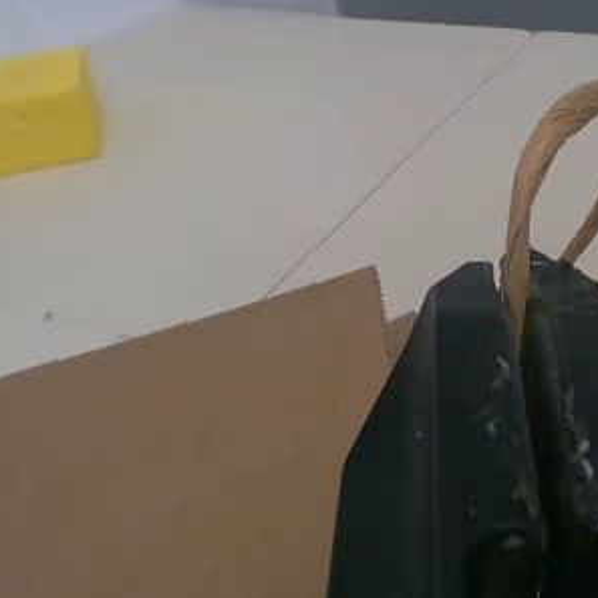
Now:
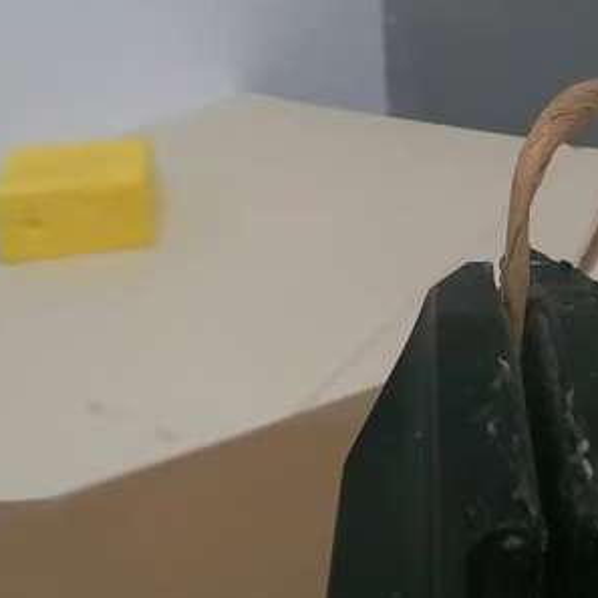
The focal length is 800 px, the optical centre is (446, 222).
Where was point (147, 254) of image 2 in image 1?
[92, 165]
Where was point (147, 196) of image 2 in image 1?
[85, 103]
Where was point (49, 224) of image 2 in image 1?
out of view
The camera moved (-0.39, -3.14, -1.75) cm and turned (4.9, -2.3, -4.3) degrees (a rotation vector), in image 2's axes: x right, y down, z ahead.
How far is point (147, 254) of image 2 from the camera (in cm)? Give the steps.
In image 1: (92, 165)
Lens distortion: small
Without the rotation = (92, 165) rotated by (-4.9, 2.3, 4.3) degrees = (134, 209)
Parallax in y = 209 - 254 = -45 px
Pixels from centre = 209 - 222 = -13 px
Depth = (focal length * move down - pixels from centre * move ahead) / parallax = (800 * (-3.14) - (-13) * (-1.75)) / (-45) = (-2512 - 22.75) / (-45) = -2534.75 / (-45) = 56.3 cm
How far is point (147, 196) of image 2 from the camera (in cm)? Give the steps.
In image 1: (85, 103)
Lens distortion: small
Without the rotation = (85, 103) rotated by (-4.9, 2.3, 4.3) degrees = (133, 149)
Parallax in y = 149 - 196 = -47 px
Pixels from centre = 149 - 222 = -73 px
Depth = (focal length * move down - pixels from centre * move ahead) / parallax = (800 * (-3.14) - (-73) * (-1.75)) / (-47) = (-2512 - 127.75) / (-47) = -2639.75 / (-47) = 56.2 cm
